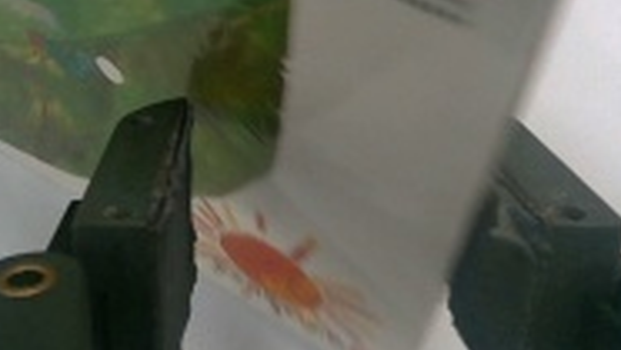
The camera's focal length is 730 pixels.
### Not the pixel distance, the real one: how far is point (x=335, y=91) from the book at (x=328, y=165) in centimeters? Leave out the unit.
1.3

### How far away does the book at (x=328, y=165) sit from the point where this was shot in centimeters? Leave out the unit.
9.4

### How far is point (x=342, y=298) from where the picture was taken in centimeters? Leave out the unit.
13.7

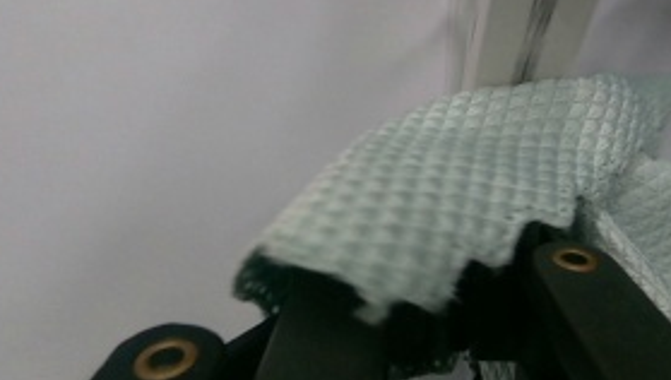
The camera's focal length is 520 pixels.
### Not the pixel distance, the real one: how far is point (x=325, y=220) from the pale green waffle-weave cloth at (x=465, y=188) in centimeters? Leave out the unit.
2.4

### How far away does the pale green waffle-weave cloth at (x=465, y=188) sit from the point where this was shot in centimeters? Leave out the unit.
8.7

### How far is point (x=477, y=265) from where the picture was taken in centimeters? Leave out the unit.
7.9

